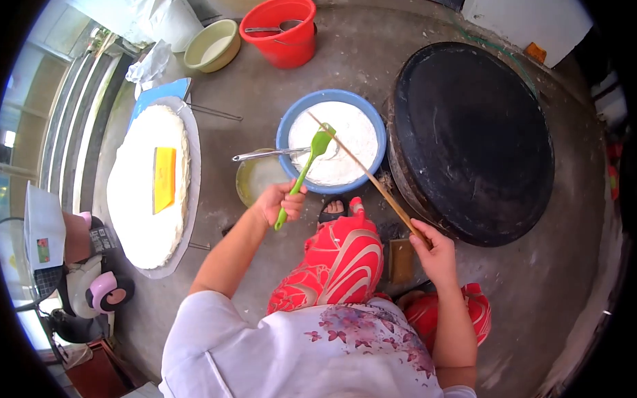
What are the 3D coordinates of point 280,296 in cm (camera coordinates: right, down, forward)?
(-8.3, 21.4, 42.2)

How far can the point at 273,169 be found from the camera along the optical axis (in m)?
0.766

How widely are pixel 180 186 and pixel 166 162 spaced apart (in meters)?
0.087

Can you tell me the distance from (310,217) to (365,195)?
0.696 feet

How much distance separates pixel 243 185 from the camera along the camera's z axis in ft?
2.440

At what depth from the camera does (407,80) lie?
44.1cm

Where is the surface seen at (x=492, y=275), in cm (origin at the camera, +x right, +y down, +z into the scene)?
(76.8, 35.2, 64.9)

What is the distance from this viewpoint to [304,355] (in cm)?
17.7

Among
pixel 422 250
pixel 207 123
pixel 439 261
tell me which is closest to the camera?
pixel 439 261

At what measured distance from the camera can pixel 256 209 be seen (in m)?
0.417

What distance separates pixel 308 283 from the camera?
361mm

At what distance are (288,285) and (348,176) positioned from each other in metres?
0.391

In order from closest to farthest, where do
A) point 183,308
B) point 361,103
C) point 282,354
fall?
point 282,354
point 183,308
point 361,103

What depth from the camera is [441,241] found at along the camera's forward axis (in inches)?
12.30

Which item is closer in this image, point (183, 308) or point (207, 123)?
point (183, 308)

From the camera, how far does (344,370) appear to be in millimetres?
162

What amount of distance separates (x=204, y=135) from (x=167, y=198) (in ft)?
1.781

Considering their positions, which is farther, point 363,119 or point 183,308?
point 363,119

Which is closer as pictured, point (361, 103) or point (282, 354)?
point (282, 354)

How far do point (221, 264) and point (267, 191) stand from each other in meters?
0.176

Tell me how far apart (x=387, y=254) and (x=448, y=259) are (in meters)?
0.418

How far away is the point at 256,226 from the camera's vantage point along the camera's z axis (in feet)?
1.318

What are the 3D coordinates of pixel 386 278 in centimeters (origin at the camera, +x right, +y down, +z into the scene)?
(24.5, 28.9, 69.6)
